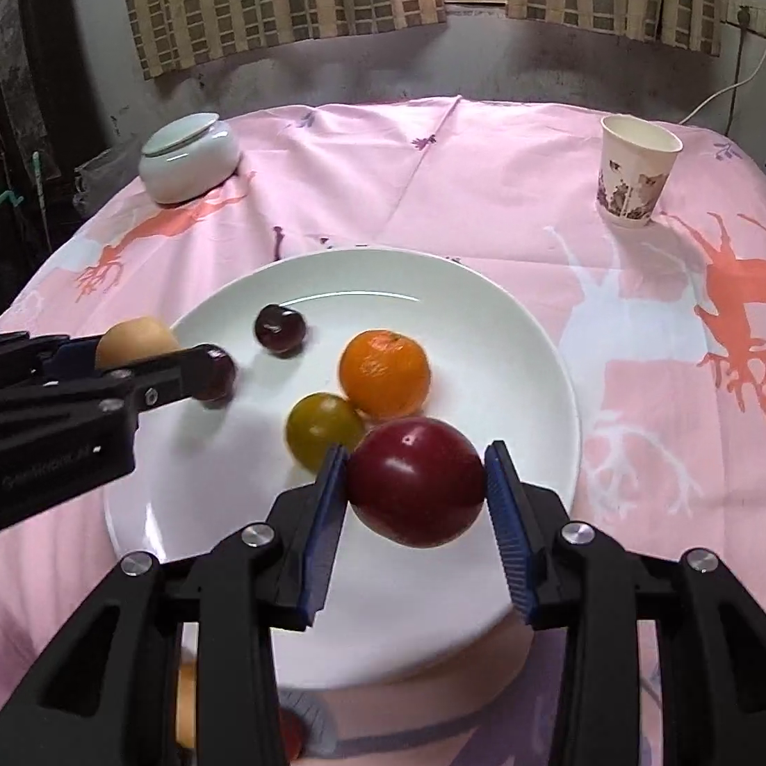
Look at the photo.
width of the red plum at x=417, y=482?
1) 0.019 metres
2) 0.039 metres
2)
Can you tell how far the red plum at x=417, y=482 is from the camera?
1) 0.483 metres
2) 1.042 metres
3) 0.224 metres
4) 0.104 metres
4)
